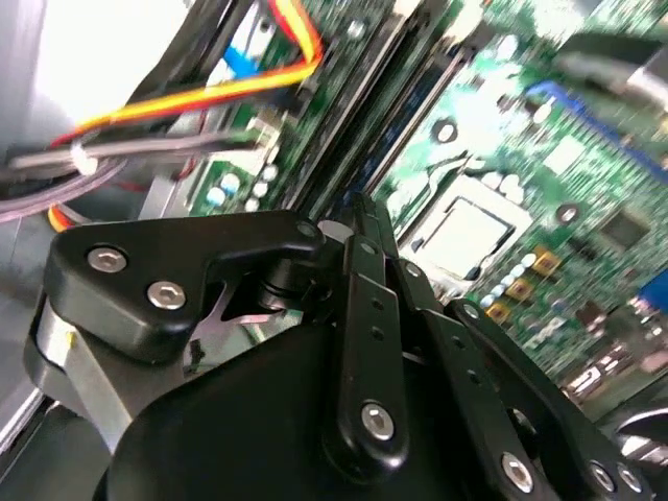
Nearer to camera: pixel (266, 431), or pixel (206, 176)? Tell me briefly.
Looking at pixel (266, 431) and pixel (206, 176), the camera sits closer to pixel (266, 431).
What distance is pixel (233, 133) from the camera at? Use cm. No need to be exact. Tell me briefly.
Along the camera's viewing axis, pixel (233, 133) is 14 centimeters out.
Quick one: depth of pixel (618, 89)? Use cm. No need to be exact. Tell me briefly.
From the lens, pixel (618, 89) is about 12 centimeters away.
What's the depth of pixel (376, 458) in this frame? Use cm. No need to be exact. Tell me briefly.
The distance between the lens and pixel (376, 458) is 6 centimeters.
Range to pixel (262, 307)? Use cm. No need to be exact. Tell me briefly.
Pixel (262, 307) is at a depth of 11 centimeters.
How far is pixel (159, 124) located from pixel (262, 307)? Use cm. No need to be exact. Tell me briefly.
A straight line from pixel (159, 124) to pixel (262, 307) would be 7 centimeters long.
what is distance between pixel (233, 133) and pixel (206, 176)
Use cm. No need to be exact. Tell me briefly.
The estimated distance from pixel (206, 176) to pixel (233, 133) is 5 centimeters.
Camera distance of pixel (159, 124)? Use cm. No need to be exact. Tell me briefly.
Pixel (159, 124) appears at a camera distance of 13 centimeters.
